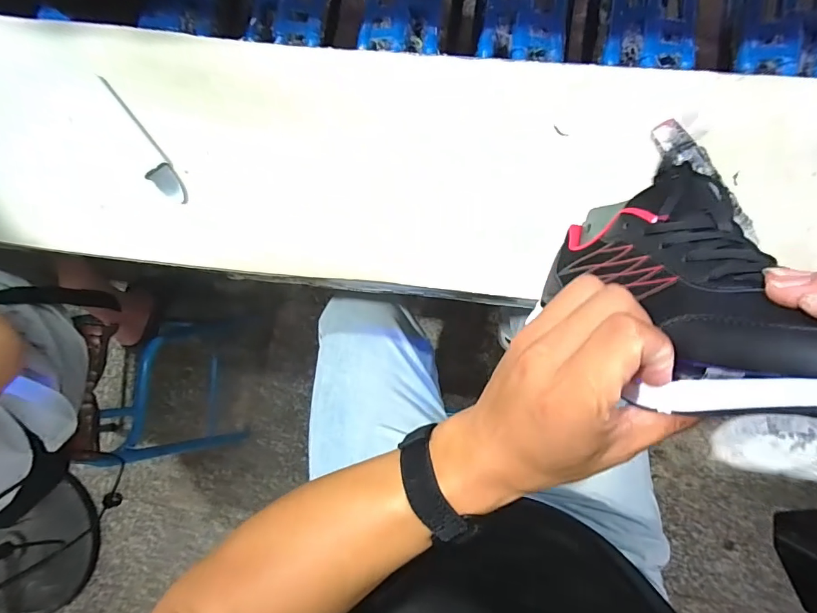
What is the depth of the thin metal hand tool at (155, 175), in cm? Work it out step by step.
Opposite edges: (104, 78), (174, 200)
Real size across the line of sight ≈ 14.3 cm
Apparent size = sqrt((174 - 104)^2 + (200 - 78)^2) = 141 px
Focal length ≈ 430 px
Distance = focal length * real size / apparent size = 430 * 14.3 / 141 = 43.6 cm
